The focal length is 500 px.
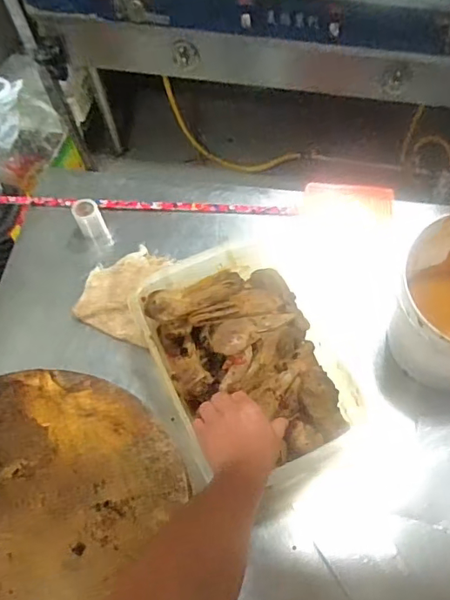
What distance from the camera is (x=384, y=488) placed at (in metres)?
0.656

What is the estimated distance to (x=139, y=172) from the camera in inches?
81.07

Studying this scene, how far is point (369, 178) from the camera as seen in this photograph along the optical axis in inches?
74.97

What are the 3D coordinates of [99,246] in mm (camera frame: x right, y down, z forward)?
(-214, -82, 956)

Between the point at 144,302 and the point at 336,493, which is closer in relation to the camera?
the point at 336,493

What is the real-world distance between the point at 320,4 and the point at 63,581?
4.581 feet

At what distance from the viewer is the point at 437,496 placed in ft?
2.081

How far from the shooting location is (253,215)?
917mm

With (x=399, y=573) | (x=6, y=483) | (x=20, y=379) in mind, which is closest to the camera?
(x=399, y=573)

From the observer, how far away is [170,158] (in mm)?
2068

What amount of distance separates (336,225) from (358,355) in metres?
0.235

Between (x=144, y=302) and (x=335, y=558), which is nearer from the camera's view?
(x=335, y=558)

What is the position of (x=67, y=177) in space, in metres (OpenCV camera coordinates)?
(-0.281, -0.210, 1.031)

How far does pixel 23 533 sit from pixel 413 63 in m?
1.513

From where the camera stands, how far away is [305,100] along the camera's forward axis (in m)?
1.847

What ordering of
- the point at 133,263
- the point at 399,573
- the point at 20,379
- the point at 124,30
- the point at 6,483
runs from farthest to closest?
the point at 124,30
the point at 133,263
the point at 20,379
the point at 6,483
the point at 399,573

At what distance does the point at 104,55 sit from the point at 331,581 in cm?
170.6

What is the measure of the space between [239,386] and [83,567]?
0.305 metres

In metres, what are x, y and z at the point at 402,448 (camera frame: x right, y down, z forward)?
(0.260, 0.218, 0.674)

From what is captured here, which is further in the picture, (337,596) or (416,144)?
(416,144)

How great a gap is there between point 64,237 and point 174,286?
251 mm

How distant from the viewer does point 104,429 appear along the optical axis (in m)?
0.688

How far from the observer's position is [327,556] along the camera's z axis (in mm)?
624
